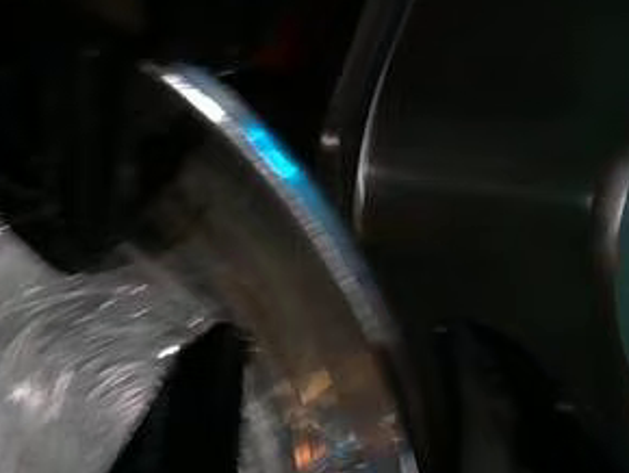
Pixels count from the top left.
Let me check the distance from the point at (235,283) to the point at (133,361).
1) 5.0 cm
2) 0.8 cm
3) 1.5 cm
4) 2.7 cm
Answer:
4
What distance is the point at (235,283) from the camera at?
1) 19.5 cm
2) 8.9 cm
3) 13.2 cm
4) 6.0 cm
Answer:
3
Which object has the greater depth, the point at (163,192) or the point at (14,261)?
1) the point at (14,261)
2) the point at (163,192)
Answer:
1
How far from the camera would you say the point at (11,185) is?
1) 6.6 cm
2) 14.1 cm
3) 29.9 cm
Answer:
2
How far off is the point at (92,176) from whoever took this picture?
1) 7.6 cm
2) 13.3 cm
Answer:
2
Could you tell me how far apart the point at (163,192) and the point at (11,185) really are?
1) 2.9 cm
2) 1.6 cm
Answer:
1
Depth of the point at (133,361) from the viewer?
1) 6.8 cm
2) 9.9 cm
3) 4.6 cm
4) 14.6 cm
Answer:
4
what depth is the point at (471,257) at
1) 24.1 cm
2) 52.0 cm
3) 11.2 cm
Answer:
2
